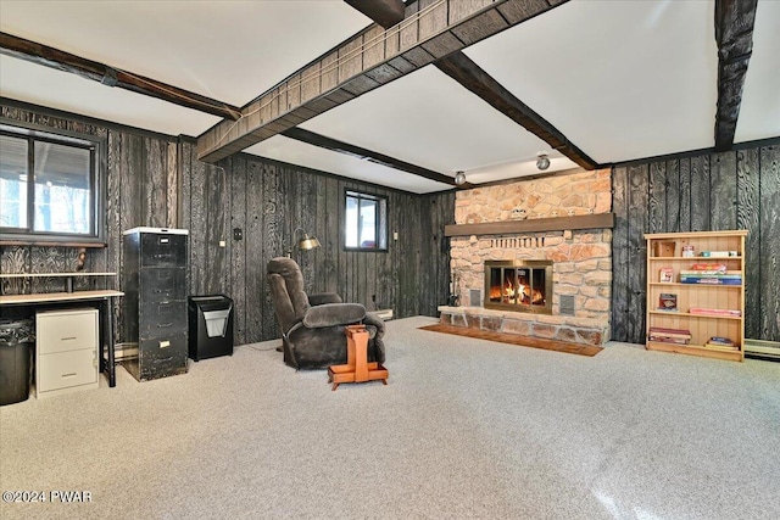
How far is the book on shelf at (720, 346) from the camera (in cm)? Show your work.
Opposite edges: (705, 344), (739, 349)
Actual size ~ 38.0 cm
Size in pixels = sqrt((739 - 705)**2 + (349 - 344)**2) = 34 px
Focal length ~ 370 px
Depth = focal length * actual size / size in pixels = 370 * 38.0 / 34 = 413.5 cm
